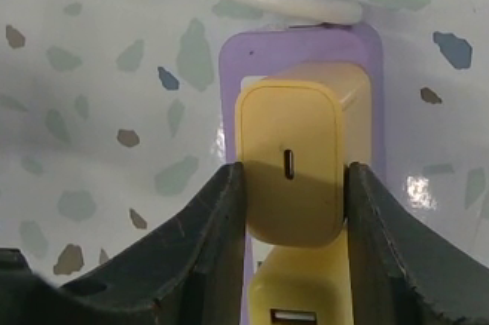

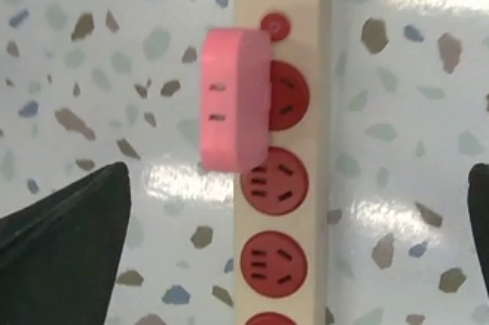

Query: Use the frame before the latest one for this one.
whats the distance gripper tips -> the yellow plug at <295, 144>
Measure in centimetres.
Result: 1.2 cm
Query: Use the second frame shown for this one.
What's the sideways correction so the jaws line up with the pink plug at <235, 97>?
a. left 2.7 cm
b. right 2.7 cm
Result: a
